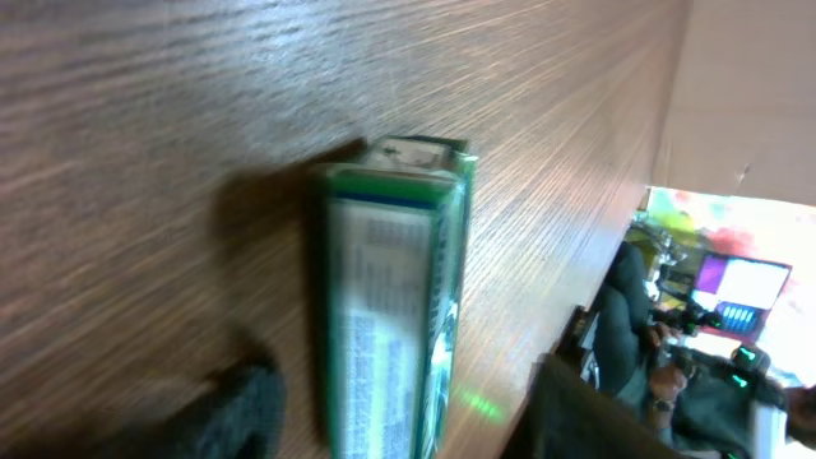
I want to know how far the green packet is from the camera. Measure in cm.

7.5

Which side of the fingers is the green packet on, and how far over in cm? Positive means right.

-0.1

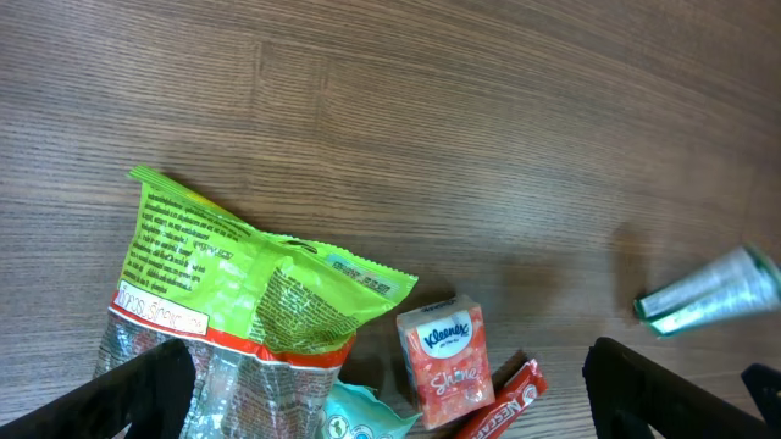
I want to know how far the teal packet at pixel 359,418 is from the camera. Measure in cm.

23.2

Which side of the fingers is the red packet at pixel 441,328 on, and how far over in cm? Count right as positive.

3.1

